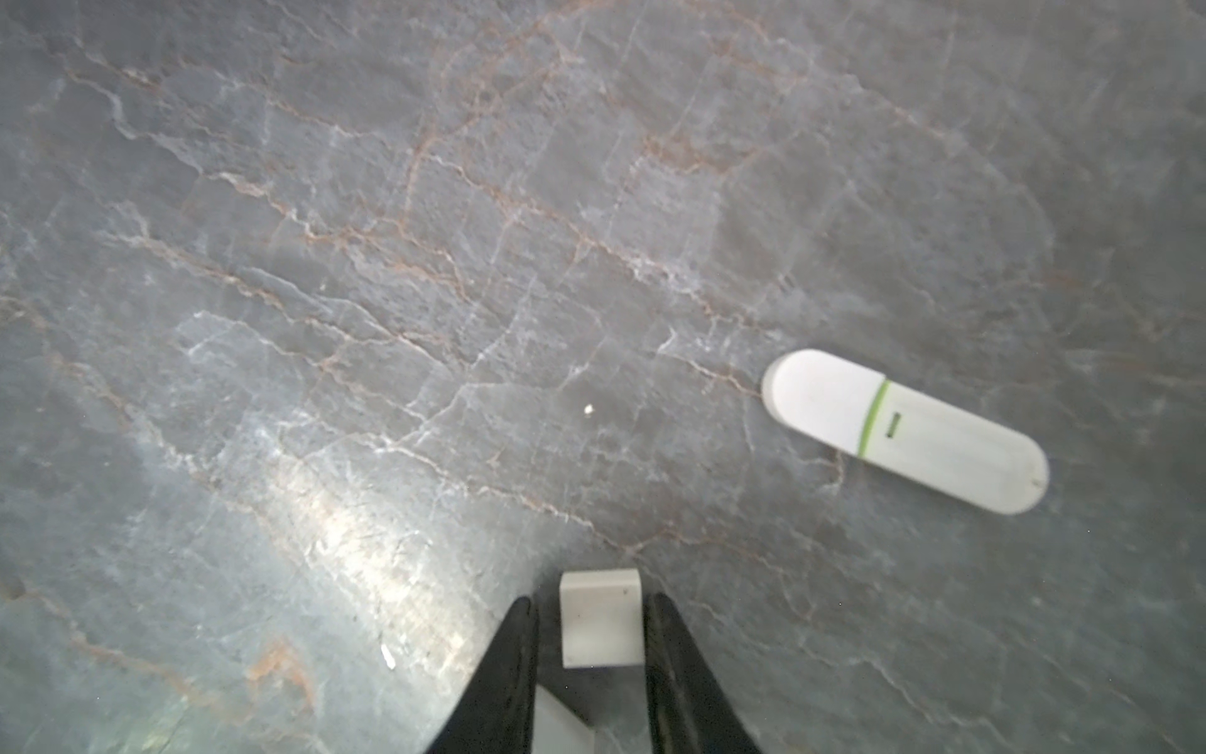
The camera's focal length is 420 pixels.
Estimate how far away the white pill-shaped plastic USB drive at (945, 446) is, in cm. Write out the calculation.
Real span ~ 6.2 cm
Endpoints: (766, 372), (1046, 488)
Span in pixels = sqrt((1046 - 766)**2 + (488 - 372)**2) = 303 px
Depth = focal length * real span / span in pixels = 420 * 6.2 / 303 = 8.6 cm
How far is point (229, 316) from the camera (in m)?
0.104
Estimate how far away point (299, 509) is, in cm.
10.1
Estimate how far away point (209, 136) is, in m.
0.105
